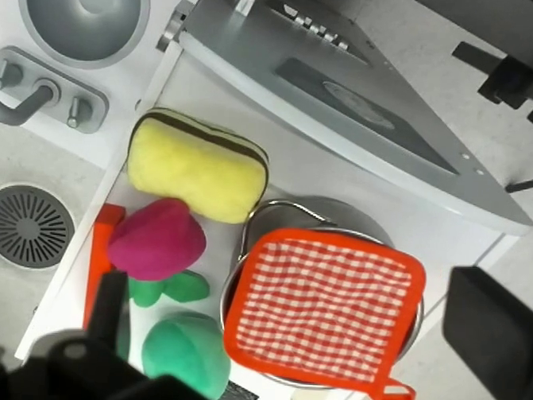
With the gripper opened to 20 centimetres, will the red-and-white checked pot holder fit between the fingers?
Yes
